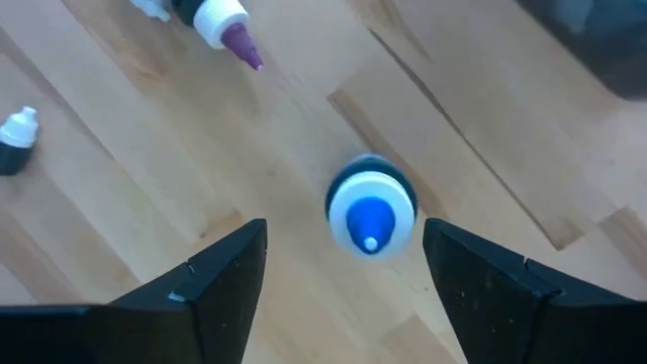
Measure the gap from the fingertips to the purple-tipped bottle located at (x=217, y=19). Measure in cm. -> I estimate 13.5cm.
